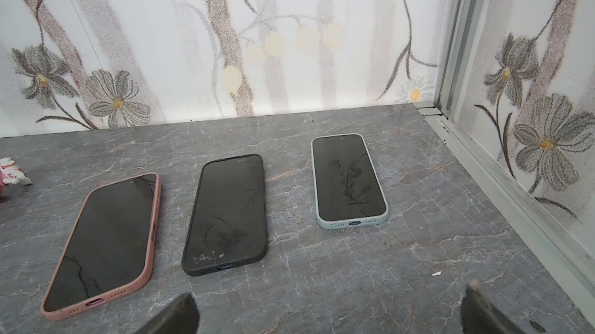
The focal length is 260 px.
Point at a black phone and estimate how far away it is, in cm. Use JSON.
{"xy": [227, 212], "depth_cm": 27.4}
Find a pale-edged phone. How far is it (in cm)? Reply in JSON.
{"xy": [349, 180], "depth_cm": 30.4}
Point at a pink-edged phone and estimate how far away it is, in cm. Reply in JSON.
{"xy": [104, 241], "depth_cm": 25.1}
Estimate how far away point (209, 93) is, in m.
0.478
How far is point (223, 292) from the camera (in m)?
0.217
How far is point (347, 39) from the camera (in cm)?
46.0
